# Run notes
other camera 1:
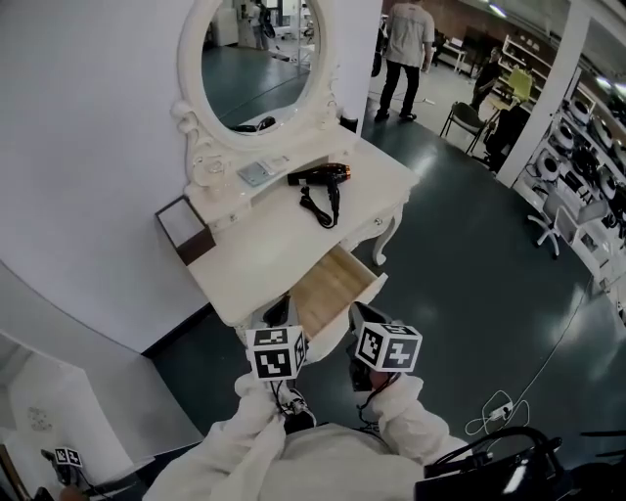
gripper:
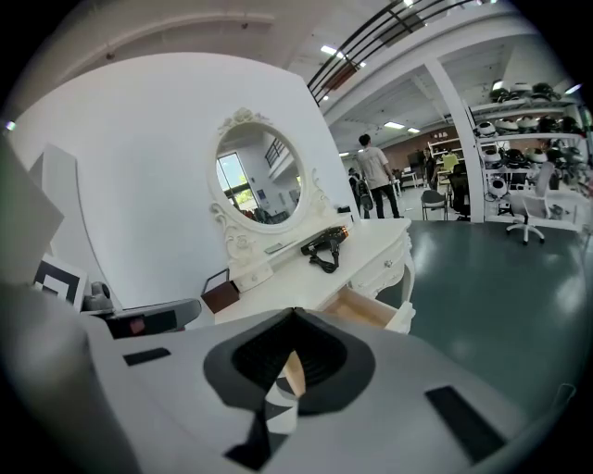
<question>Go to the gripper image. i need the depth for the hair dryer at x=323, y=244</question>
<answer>~25.0 inches</answer>
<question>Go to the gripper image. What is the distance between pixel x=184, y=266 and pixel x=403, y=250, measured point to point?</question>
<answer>~41.0 inches</answer>
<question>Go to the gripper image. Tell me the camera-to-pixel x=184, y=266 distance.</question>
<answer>~22.2 inches</answer>
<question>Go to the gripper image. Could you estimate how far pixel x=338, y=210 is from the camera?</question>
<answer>~35.0 inches</answer>
